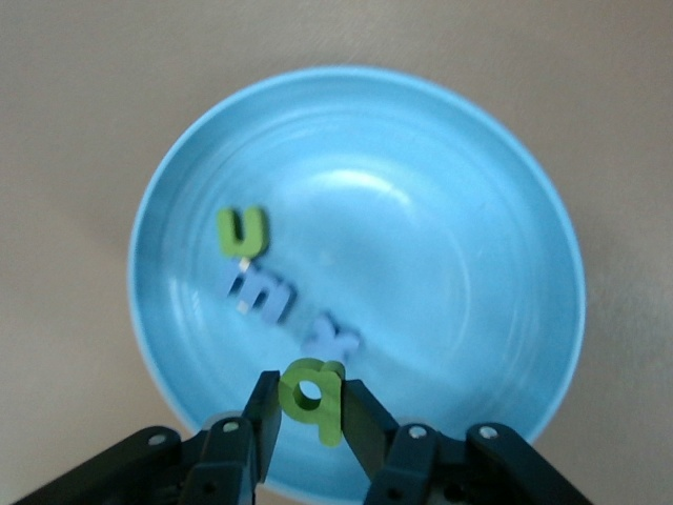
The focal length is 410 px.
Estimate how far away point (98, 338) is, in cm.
23.9
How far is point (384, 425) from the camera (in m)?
0.12
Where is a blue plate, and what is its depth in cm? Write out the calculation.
Pixel: (422, 230)
Edges: (131, 243), (580, 257)
Size in pixels = sqrt((580 - 131)^2 + (257 - 243)^2) = 449 px
Real size: about 19.0 cm
Depth = focal length * real size / size in pixels = 410 * 19.0 / 449 = 17.3 cm
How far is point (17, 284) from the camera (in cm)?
24.2
